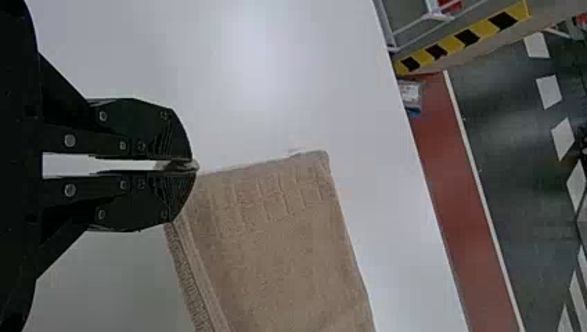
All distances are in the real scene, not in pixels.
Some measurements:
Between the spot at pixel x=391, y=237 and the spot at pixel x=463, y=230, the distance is 2.316 m.
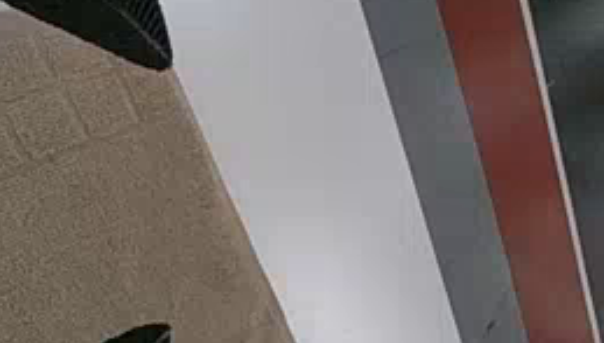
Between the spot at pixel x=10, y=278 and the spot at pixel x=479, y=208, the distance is 2.071 m.
